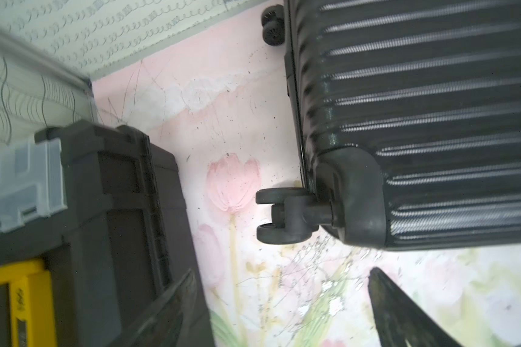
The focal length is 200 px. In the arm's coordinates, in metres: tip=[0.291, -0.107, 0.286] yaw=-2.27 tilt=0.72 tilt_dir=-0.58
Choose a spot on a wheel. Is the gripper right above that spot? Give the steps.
Wheel: at (275, 238)
Going straight down, the gripper lands at: (300, 237)
Error right in the image ≈ -0.015 m
Error up in the image ≈ 0.013 m
Image right, in the arm's axes = (cos(yaw), sin(yaw)) = (cos(-2.27), sin(-2.27)) = (-0.644, -0.765)
Image up, in the arm's axes = (-sin(yaw), cos(yaw)) = (0.765, -0.644)
Move = error right × image right + error up × image up = -0.015 × (-0.644, -0.765) + 0.013 × (0.765, -0.644) = (0.020, 0.003) m
New position = tip + move = (0.291, -0.107) + (0.020, 0.003) = (0.311, -0.104) m
Length of the move = √(0.020² + 0.003²) = 0.02022 m
Lined up (within 0.02 m)? 0.02022 ≥ 0.02, so no
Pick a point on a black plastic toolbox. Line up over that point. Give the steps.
Black plastic toolbox: at (107, 244)
Going straight down, the gripper lands at: (300, 237)
Error right in the image ≈ -0.206 m
Error up in the image ≈ 0.003 m
Image right, in the arm's axes = (cos(yaw), sin(yaw)) = (cos(-2.27), sin(-2.27)) = (-0.644, -0.765)
Image up, in the arm's axes = (-sin(yaw), cos(yaw)) = (0.765, -0.644)
Move = error right × image right + error up × image up = -0.206 × (-0.644, -0.765) + 0.003 × (0.765, -0.644) = (0.135, 0.156) m
New position = tip + move = (0.291, -0.107) + (0.135, 0.156) = (0.426, 0.049) m
Length of the move = √(0.135² + 0.156²) = 0.206 m
Lined up before moving (within 0.02 m)? 0.206 ≥ 0.02, so no
